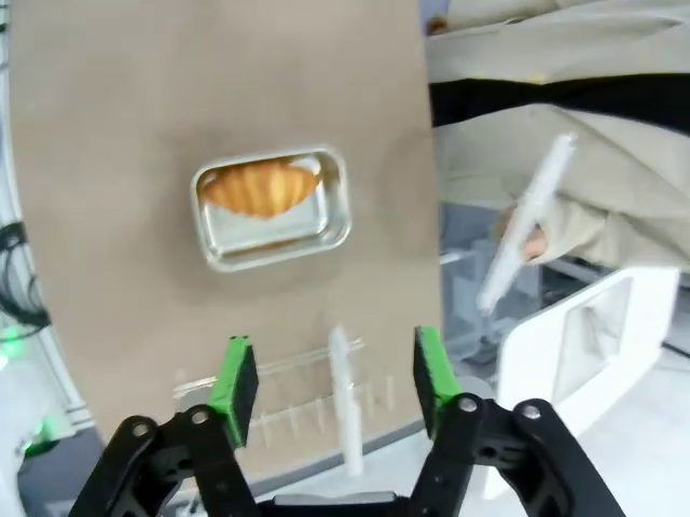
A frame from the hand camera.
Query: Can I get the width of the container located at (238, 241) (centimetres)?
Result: 14 centimetres
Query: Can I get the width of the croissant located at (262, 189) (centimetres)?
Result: 7 centimetres
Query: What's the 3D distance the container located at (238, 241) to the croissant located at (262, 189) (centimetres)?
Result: 8 centimetres
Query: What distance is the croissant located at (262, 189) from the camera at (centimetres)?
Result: 46 centimetres
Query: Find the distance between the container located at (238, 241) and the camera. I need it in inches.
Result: 19 inches
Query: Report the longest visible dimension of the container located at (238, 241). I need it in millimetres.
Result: 201 millimetres
